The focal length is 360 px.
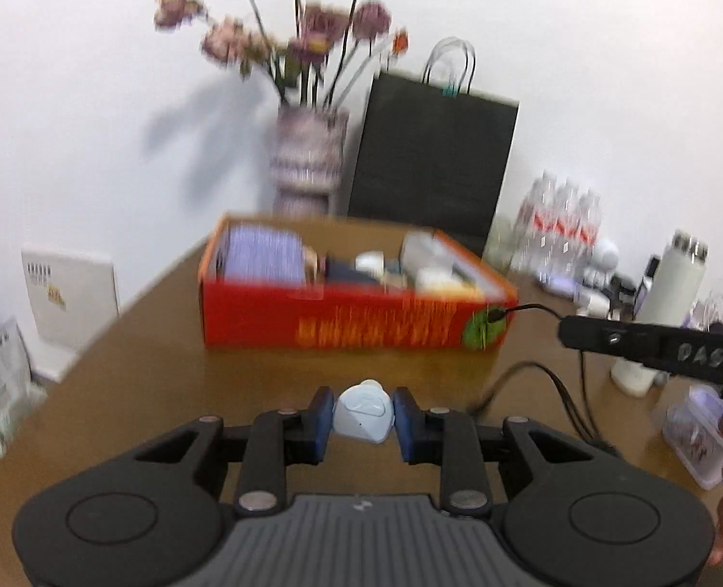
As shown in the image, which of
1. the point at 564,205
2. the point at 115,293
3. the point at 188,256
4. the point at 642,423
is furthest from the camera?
the point at 115,293

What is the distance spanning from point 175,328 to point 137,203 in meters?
0.56

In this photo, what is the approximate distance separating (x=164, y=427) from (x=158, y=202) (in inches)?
25.74

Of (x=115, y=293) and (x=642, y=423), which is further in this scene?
(x=115, y=293)

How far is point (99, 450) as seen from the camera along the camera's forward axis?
180 mm

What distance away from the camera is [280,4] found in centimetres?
53.0

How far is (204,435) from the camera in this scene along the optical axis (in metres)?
0.08

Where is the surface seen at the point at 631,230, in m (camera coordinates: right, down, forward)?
(0.681, -0.167, 0.710)

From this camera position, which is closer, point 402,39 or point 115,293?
point 402,39

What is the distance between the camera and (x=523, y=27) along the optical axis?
20.92 inches

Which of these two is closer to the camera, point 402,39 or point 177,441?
point 177,441

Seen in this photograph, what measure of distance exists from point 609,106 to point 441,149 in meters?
0.46

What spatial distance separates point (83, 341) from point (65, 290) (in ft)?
0.57

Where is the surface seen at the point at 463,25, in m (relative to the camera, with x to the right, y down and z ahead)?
(0.198, -0.531, 0.541)

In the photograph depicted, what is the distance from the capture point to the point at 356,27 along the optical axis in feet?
1.39

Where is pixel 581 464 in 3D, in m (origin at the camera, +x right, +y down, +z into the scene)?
(0.049, 0.037, 0.062)

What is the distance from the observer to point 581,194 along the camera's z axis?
677 mm

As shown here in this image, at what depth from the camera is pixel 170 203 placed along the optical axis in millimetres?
704

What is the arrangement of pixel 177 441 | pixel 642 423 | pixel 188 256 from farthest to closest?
pixel 188 256, pixel 642 423, pixel 177 441

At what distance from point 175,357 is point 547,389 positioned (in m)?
0.37

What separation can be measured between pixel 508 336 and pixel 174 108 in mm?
762

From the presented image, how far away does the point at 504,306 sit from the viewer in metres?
0.37

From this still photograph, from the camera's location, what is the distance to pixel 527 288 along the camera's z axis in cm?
63.7
